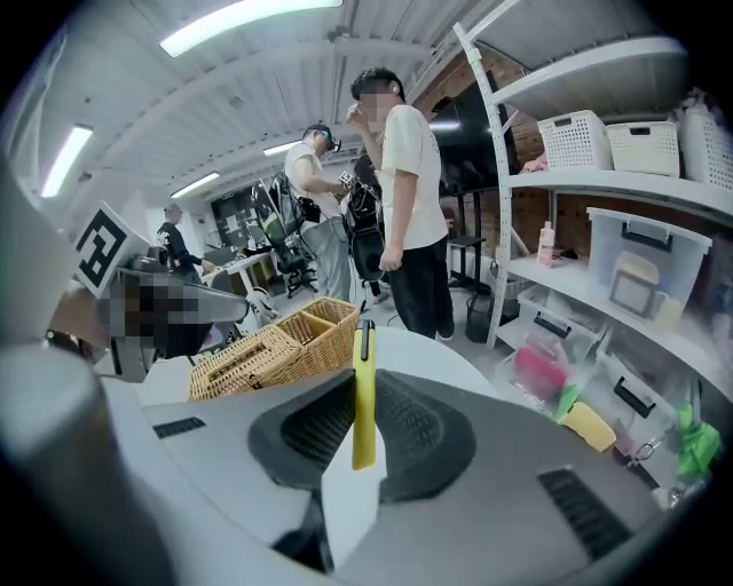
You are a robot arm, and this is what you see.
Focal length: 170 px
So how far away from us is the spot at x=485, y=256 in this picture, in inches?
About 64.0 in from the camera.
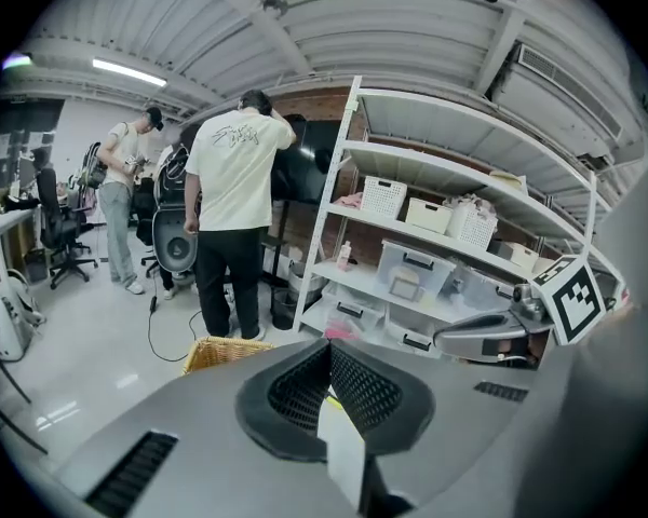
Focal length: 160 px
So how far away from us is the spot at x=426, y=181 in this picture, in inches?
About 42.1 in from the camera.
